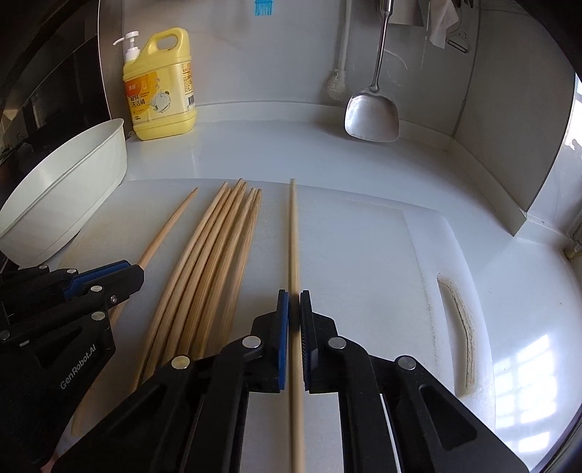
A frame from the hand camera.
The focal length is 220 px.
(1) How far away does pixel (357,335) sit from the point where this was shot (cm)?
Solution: It's 12.0 cm away.
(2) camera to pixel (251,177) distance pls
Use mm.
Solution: Looks like 237 mm.
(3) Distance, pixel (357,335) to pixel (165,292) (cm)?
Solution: Best guess: 12.1 cm.
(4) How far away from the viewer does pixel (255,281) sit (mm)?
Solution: The camera is 141 mm from pixel (255,281).
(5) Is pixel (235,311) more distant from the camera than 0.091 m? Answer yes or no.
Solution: Yes.
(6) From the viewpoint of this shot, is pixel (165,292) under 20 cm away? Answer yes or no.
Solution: Yes.
